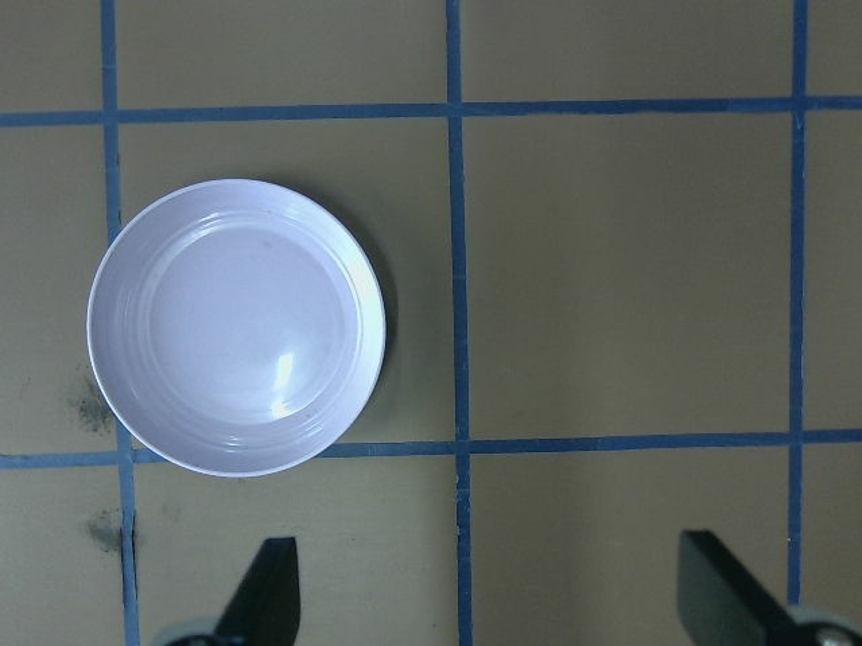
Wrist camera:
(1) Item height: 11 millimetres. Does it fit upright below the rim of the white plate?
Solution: yes
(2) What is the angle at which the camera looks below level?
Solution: ~87 degrees
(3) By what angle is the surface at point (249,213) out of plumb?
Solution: ~58 degrees
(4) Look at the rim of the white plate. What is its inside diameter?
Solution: ~180 millimetres
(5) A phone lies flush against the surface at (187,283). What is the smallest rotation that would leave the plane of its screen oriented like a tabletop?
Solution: ~4 degrees
